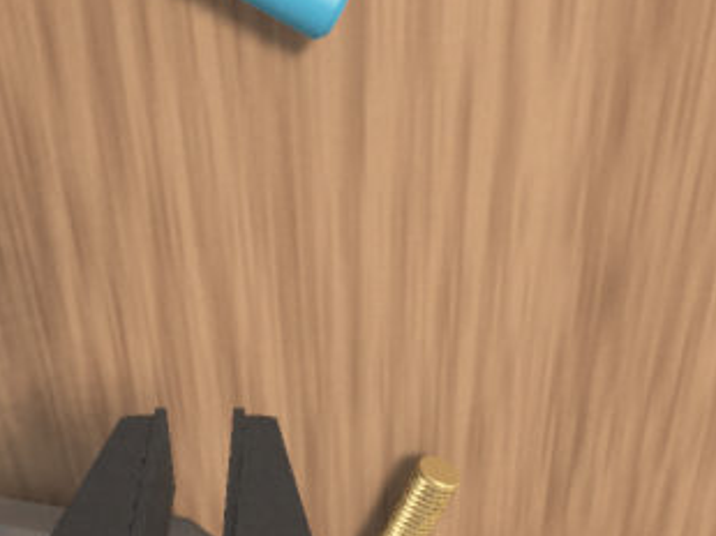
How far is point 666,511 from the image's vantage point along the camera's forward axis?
16.1cm

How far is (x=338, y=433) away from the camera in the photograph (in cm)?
14.7

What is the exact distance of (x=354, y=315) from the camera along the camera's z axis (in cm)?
13.6

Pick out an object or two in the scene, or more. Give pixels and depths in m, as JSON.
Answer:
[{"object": "plug", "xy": [31, 525], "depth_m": 0.140}]

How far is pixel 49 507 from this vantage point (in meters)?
0.14

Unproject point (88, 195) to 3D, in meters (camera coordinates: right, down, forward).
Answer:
(-0.040, -0.011, 0.123)

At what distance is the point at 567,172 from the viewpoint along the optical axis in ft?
0.42

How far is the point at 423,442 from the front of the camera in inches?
5.88

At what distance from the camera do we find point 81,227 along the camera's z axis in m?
0.12

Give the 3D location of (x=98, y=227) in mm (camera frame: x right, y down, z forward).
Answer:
(-40, -6, 126)

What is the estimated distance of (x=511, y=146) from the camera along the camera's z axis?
126 mm
